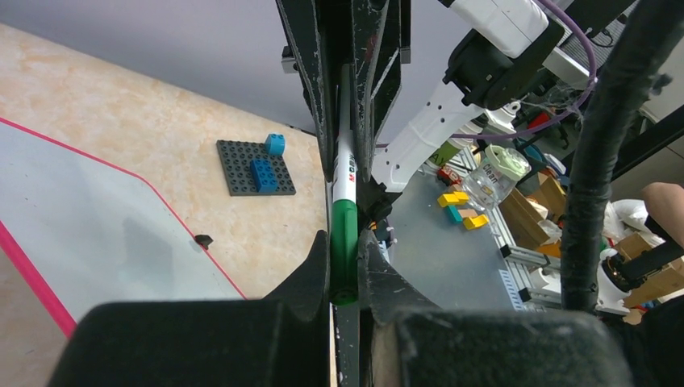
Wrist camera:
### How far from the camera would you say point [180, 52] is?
72.4 cm.

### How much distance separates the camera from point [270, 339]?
3.5 cm.

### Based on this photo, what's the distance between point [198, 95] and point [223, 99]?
8.9 cm.

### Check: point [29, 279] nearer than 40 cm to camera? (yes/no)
Yes.

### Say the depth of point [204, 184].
59.9 cm.

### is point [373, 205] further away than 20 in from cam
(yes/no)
Yes.

